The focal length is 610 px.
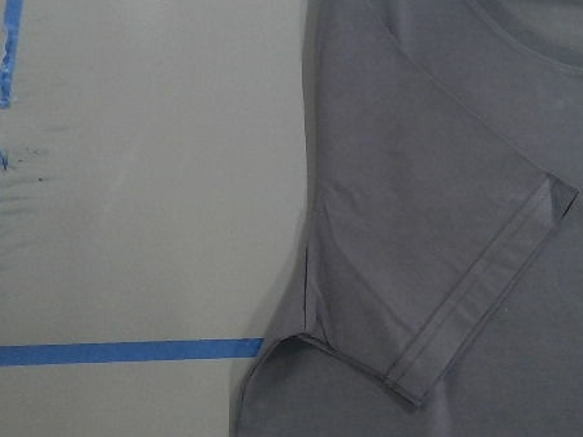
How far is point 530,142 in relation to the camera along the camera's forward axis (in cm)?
38.9

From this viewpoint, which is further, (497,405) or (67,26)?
(67,26)

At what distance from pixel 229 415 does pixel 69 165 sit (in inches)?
6.59

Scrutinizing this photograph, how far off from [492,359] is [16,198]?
0.917ft

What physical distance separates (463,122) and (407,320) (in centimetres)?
13.8

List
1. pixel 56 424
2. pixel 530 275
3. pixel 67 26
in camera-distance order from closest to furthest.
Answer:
pixel 56 424 < pixel 530 275 < pixel 67 26

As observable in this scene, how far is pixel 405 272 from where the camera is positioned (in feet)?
1.137

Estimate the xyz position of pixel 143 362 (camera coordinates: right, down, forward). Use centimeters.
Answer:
(-7.6, 7.5, 31.6)

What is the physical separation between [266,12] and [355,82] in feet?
0.255

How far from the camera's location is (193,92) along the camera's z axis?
0.377 meters

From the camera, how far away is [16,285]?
32.4cm

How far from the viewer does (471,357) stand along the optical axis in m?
0.332

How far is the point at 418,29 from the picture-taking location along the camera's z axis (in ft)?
1.355

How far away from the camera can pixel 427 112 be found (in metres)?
0.388

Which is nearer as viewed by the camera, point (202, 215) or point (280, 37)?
point (202, 215)

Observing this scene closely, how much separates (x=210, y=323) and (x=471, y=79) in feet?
0.769

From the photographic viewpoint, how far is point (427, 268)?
1.143 feet

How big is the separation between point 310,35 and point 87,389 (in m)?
0.255

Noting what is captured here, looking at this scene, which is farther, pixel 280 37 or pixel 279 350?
pixel 280 37

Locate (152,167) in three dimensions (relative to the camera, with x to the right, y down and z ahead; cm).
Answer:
(-8.1, -3.0, 35.6)

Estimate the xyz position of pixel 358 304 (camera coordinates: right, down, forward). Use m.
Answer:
(0.037, 0.048, 0.337)

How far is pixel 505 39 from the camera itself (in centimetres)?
41.7

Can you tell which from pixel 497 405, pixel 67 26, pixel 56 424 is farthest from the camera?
pixel 67 26
